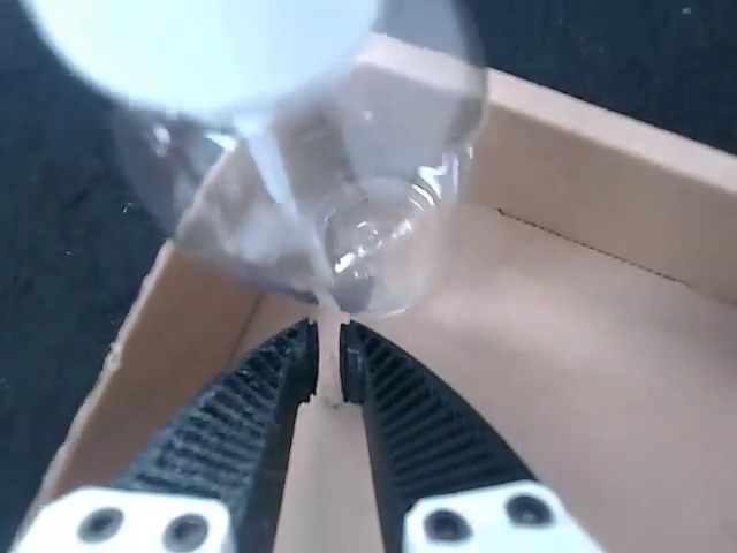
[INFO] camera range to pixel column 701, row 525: 0.123 metres
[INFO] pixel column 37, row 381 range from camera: 0.152 metres
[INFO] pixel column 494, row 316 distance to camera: 0.136 metres
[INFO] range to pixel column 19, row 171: 0.161 metres
